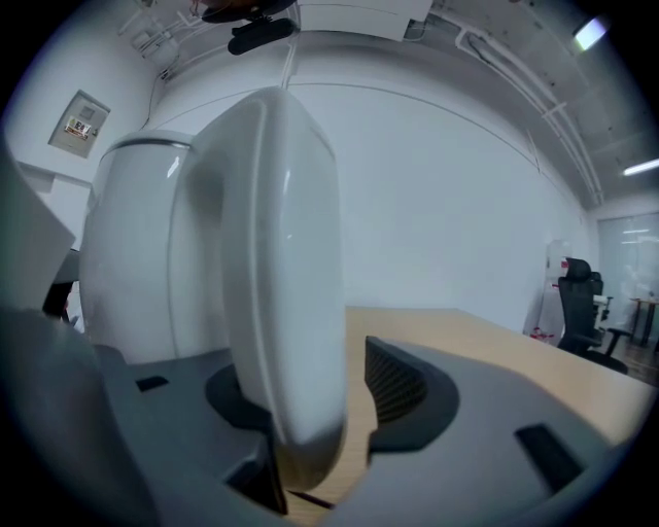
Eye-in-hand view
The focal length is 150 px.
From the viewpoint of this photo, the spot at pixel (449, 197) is 26.9in away.
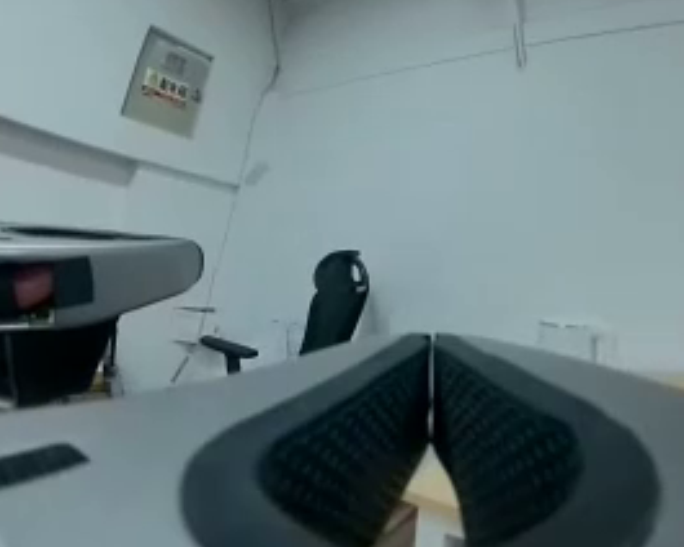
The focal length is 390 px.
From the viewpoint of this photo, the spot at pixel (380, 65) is 73.4in away.
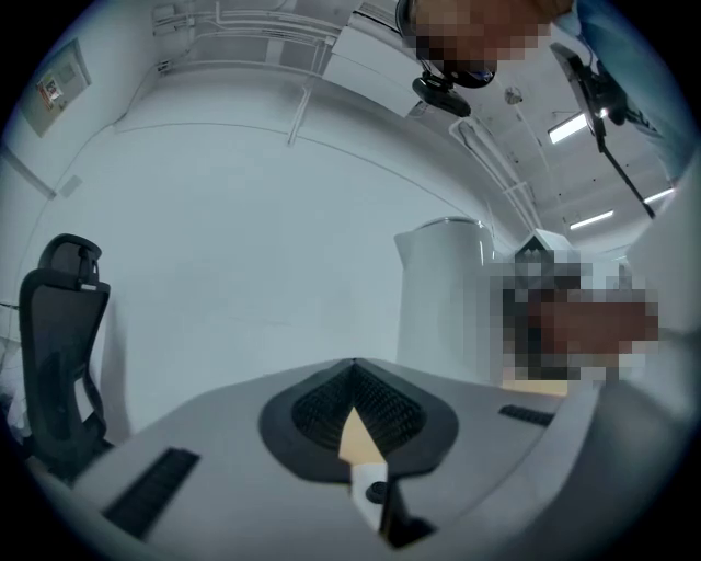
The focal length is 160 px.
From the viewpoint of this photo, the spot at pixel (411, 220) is 43.2in away.
